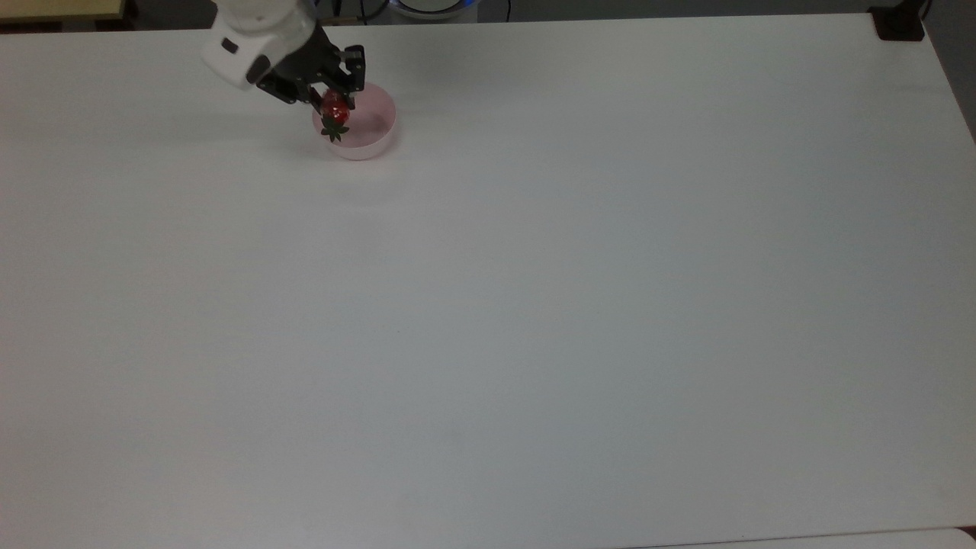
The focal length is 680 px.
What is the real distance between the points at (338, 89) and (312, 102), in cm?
4.5
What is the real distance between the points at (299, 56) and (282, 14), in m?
0.07
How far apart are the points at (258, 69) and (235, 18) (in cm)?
5.6
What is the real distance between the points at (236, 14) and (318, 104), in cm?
23.0
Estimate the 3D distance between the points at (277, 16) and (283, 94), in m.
0.18
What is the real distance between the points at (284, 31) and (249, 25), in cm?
3.4
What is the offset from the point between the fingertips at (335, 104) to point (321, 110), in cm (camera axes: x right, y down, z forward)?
-1.7, 0.9, -0.8
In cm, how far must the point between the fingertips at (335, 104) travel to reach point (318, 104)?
2.7
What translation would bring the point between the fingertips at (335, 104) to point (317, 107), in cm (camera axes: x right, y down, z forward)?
-2.0, 0.9, -1.9
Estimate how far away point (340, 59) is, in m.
0.81
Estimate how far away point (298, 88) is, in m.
0.83
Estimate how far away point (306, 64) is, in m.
0.76
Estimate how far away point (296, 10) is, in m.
0.69
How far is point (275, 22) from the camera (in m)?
0.68
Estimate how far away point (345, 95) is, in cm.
87.4
